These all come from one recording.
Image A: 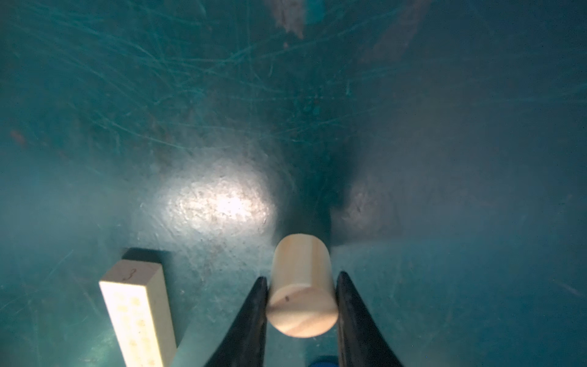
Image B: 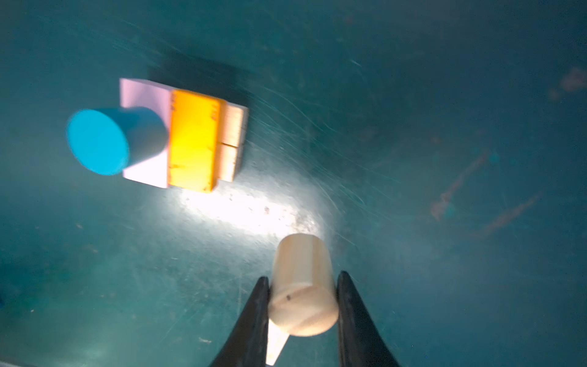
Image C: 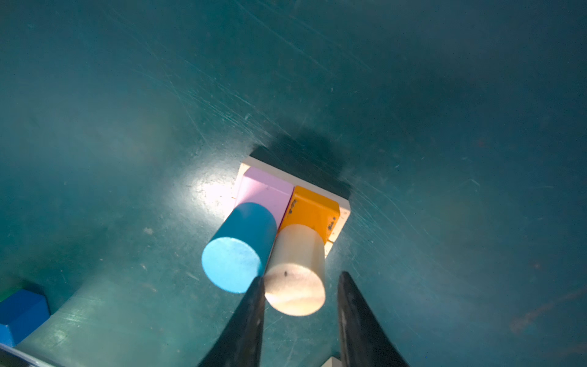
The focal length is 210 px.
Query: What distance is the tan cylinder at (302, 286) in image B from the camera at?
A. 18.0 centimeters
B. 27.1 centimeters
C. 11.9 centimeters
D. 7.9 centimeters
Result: D
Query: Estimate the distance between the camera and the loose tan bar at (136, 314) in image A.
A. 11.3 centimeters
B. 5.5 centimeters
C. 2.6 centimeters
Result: A
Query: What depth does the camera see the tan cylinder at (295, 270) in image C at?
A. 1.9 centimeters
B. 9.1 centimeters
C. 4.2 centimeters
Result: B
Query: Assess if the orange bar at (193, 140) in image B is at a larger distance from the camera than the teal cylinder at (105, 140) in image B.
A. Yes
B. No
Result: A
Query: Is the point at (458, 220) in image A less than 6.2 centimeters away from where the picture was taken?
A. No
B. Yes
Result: A
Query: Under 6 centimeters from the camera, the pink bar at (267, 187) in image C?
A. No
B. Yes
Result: A
